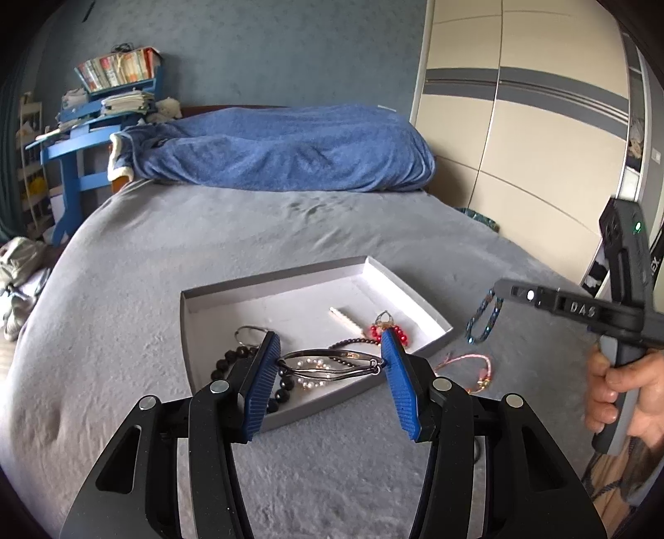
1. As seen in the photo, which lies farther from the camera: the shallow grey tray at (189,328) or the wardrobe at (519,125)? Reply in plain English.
In terms of distance to the camera, between the shallow grey tray at (189,328) and the wardrobe at (519,125) the larger belongs to the wardrobe.
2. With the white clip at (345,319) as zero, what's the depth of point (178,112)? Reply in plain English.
With the white clip at (345,319) set to zero depth, point (178,112) sits at 77.9 centimeters.
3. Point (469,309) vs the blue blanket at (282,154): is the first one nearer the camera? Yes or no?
Yes
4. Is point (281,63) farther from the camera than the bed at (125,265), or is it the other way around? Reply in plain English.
Measured from the camera, the farther of point (281,63) and the bed at (125,265) is point (281,63).
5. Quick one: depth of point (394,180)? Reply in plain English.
Along the camera's viewing axis, point (394,180) is 98.5 centimeters out.
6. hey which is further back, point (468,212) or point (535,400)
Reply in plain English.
In terms of distance to the camera, between point (468,212) and point (535,400) the larger belongs to point (468,212).
